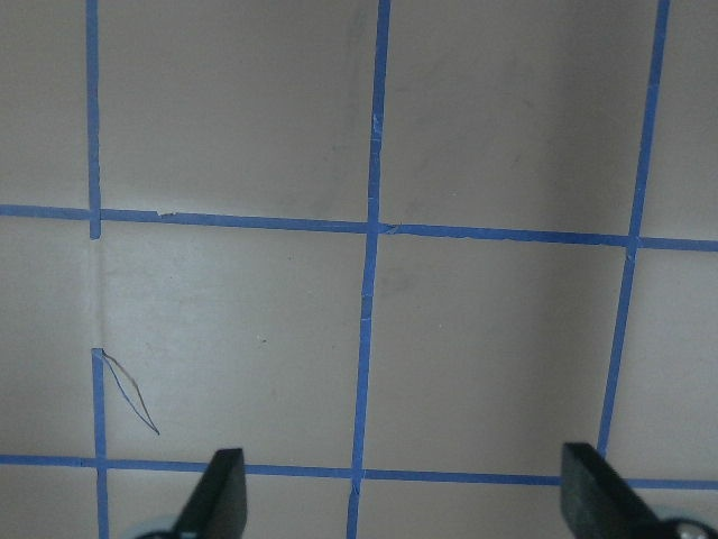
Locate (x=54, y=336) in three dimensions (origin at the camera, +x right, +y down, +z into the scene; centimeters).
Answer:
(-28.4, 6.2, 48.1)

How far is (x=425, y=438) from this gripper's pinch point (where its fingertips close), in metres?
0.365

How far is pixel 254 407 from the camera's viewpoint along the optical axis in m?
0.497

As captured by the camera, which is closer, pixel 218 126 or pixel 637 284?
pixel 218 126

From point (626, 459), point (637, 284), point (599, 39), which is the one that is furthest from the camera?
point (626, 459)

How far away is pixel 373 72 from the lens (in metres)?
0.447

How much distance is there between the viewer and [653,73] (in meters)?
0.451

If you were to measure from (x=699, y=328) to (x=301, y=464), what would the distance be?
0.402m

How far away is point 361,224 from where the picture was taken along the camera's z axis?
46.9 centimetres

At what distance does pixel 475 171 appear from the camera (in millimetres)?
463

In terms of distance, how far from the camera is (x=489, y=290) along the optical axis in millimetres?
481

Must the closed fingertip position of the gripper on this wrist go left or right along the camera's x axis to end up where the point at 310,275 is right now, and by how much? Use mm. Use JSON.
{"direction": "left", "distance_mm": 58}

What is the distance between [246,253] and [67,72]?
0.700ft

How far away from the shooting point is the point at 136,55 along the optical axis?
0.441 m

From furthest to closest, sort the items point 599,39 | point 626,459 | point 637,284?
point 626,459 → point 637,284 → point 599,39

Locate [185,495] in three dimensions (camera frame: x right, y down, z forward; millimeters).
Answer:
(-172, 222, 511)

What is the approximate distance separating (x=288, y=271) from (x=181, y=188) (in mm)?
119

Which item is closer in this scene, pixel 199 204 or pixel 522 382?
pixel 199 204

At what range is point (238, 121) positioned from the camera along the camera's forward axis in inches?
17.78

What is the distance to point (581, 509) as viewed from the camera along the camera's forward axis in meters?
0.132

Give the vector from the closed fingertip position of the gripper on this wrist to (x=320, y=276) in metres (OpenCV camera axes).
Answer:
(-0.049, -0.051, 0.316)

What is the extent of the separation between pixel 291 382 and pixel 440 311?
0.510 ft

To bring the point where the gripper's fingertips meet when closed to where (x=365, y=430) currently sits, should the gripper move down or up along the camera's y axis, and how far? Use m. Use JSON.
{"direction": "down", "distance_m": 0.098}

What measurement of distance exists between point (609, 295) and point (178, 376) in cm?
40.9

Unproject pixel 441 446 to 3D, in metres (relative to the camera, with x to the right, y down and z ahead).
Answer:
(0.078, 0.172, 0.508)

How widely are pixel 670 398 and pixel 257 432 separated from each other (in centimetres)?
40.0
